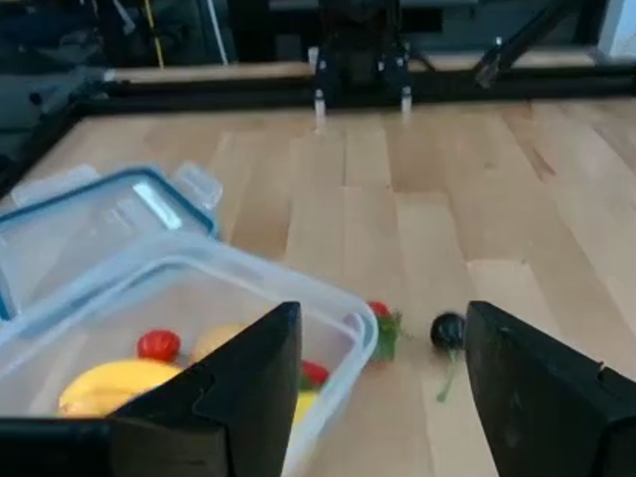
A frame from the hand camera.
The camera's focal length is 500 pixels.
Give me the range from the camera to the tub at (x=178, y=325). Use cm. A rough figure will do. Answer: 34 centimetres
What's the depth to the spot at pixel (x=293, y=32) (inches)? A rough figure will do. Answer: 35 inches
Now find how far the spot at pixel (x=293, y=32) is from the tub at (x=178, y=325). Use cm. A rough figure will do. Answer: 69 centimetres
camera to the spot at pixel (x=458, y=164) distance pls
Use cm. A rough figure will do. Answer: 50 centimetres
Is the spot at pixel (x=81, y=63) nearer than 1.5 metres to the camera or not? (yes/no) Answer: no
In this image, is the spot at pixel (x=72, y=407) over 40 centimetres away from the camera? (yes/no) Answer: no
